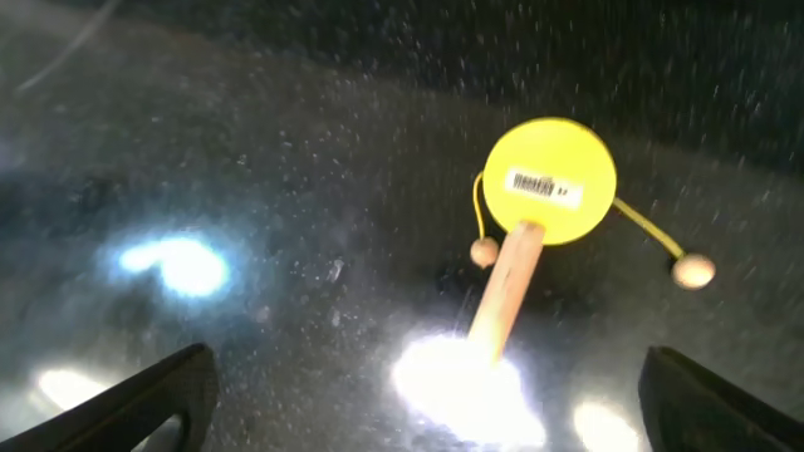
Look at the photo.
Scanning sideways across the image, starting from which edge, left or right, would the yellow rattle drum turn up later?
Left.

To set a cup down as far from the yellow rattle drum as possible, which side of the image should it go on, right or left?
Left.

